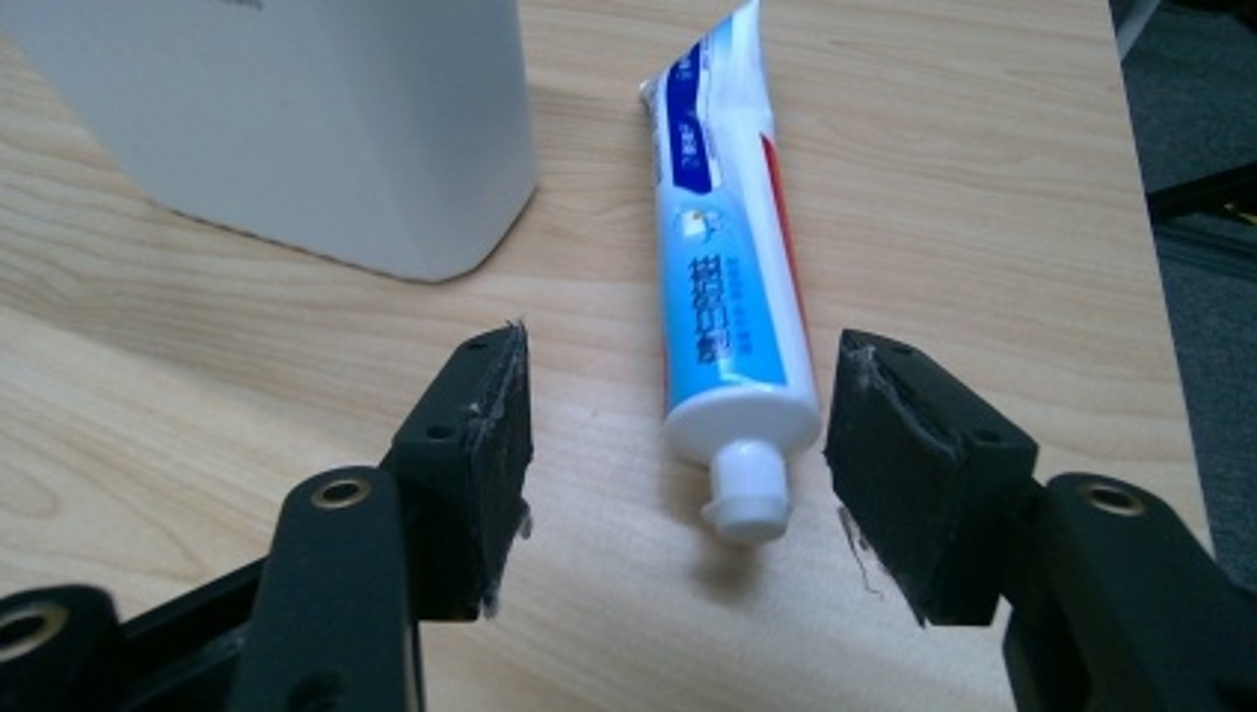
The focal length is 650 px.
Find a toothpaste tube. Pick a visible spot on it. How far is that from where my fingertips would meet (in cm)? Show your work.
Where the fingertips would meet: pixel (678, 393), depth ~ 11.2 cm
Toothpaste tube: pixel (745, 407), depth ~ 14.2 cm
Forward = object depth - fingertip depth = 14.2 - 11.2 = 3.0 cm
Right of the fingertips ~ 1.7 cm
Down from the fingertips ~ 0.5 cm
Total distance = sqrt(forward**2 + right**2 + down**2) = sqrt(3.0**2 + 1.7**2 + 0.5**2) = 3.5 cm
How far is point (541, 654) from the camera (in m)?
0.145
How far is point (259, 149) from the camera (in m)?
0.180
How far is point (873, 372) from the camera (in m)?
0.089
